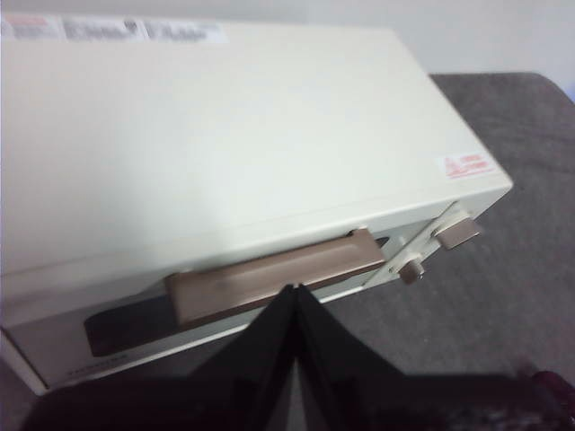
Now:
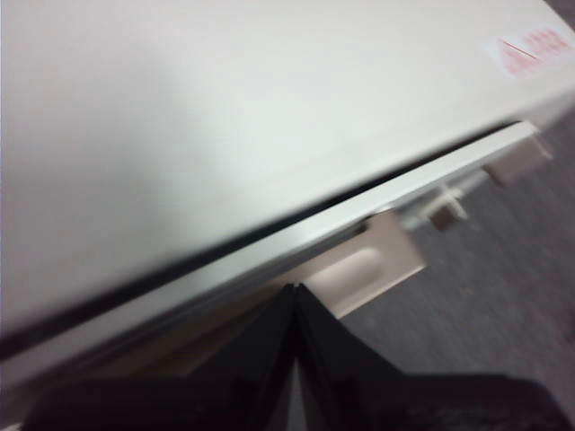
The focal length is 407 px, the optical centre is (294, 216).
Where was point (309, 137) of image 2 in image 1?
[334, 194]
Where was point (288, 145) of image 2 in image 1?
[323, 197]
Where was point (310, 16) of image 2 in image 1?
[338, 130]
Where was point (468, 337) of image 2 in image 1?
hidden
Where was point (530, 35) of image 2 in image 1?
[464, 157]
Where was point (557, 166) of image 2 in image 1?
[500, 256]
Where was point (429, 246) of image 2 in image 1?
[397, 301]
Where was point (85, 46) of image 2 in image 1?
[220, 130]
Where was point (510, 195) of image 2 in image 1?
[462, 272]
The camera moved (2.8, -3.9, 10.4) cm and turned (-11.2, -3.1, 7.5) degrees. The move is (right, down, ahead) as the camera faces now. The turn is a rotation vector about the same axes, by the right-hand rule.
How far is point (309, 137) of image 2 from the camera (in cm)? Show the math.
Same point in image 1: (334, 194)
Lens distortion: small
Without the rotation = (334, 194) rotated by (11.2, 3.1, -7.5) degrees = (349, 105)
Shift in x = 349 - 309 = 40 px
Pixels from centre = 349 - 294 = 55 px
Depth = (focal length * move right - pixels from centre * move ahead) / shift = (407 * 2.8 - 55 * 10.4) / 40 = (1139.6 - 572) / 40 = 567.6 / 40 = 14.2 cm
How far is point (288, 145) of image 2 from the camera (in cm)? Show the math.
Same point in image 1: (323, 197)
Lens distortion: small
Without the rotation = (323, 197) rotated by (11.2, 3.1, -7.5) degrees = (338, 110)
Shift in x = 338 - 288 = 50 px
Pixels from centre = 338 - 294 = 44 px
Depth = (focal length * move right - pixels from centre * move ahead) / shift = (407 * 2.8 - 44 * 10.4) / 50 = (1139.6 - 457.6) / 50 = 682 / 50 = 13.6 cm
